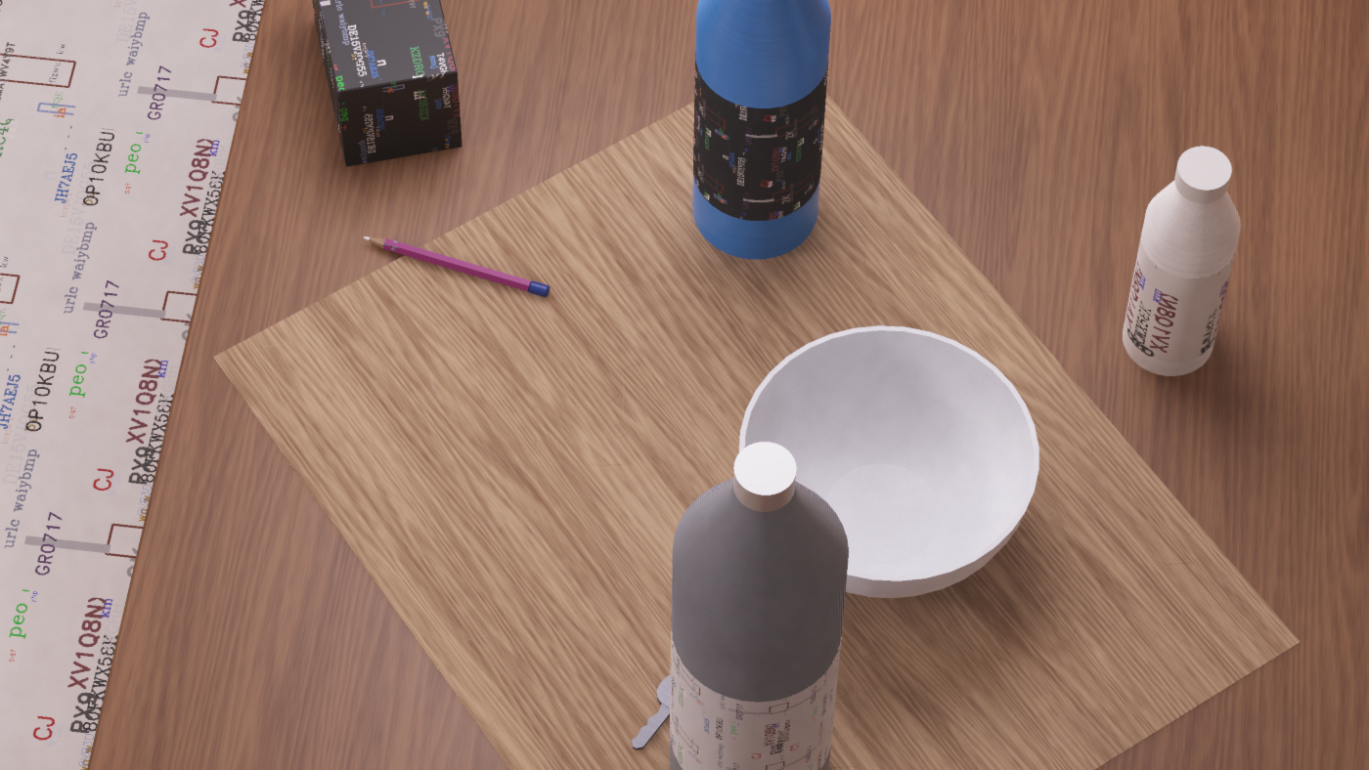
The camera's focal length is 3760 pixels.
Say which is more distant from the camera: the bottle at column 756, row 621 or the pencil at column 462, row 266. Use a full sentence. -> Of the bottle at column 756, row 621 and the pencil at column 462, row 266, the one with the larger depth is the pencil.
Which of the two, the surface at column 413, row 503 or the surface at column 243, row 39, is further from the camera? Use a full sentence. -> Between the surface at column 413, row 503 and the surface at column 243, row 39, the object deeper in the scene is the surface at column 243, row 39.
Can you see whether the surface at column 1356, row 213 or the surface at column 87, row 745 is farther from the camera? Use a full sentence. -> Between the surface at column 1356, row 213 and the surface at column 87, row 745, the greater distance from the camera belongs to the surface at column 87, row 745.
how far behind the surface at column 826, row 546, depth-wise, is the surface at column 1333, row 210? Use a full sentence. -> Along the optical axis, the surface at column 1333, row 210 is offset behind the surface at column 826, row 546 by 42 cm.
